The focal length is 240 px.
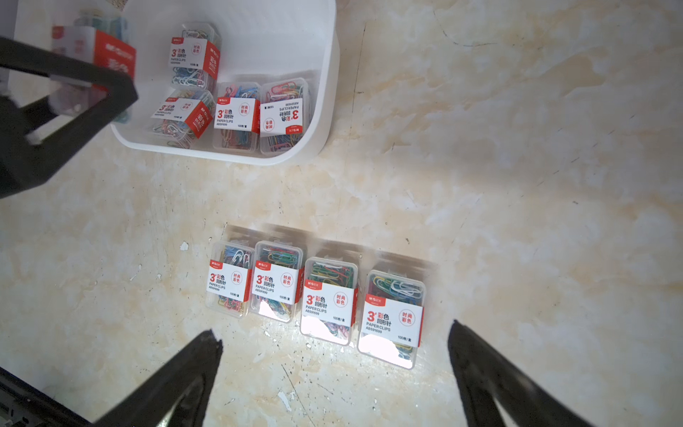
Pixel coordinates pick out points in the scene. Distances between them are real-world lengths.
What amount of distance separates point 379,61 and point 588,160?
0.649ft

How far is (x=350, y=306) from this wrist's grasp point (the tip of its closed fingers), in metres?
0.126

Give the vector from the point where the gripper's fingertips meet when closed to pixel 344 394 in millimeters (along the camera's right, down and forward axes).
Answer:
(9, 126, 148)

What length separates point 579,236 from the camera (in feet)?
0.635

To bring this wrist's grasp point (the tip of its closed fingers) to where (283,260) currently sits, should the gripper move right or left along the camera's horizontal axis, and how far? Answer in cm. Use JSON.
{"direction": "left", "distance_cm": 5.2}

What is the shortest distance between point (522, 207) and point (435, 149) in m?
0.086

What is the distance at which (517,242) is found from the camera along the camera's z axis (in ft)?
0.673

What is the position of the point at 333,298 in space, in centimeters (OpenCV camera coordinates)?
(-0.1, 7.7, 22.1)

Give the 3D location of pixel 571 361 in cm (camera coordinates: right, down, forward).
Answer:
(19.1, 11.5, 19.2)

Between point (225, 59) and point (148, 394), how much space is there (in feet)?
1.082

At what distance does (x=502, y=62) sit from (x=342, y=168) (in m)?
0.169

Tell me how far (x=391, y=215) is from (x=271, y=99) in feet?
0.542

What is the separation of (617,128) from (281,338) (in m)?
0.352

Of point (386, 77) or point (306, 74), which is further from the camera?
point (306, 74)

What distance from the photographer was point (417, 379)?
0.735 ft

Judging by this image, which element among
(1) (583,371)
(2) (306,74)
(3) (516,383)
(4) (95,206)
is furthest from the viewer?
(4) (95,206)

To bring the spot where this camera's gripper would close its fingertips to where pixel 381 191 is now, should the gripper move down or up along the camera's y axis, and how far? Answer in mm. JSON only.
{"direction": "up", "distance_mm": 66}

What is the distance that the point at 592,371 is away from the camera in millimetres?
188

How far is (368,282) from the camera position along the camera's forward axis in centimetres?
21.7

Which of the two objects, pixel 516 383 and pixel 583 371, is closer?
pixel 516 383

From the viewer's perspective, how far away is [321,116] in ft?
0.648

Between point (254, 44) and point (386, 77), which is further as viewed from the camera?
point (254, 44)

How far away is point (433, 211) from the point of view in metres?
0.225

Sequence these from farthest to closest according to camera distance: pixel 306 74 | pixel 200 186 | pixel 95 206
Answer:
pixel 95 206, pixel 200 186, pixel 306 74

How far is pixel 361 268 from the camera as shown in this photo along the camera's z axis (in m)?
0.242

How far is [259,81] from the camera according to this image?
11.13 inches

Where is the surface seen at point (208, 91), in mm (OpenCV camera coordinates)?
(-147, -127, 279)
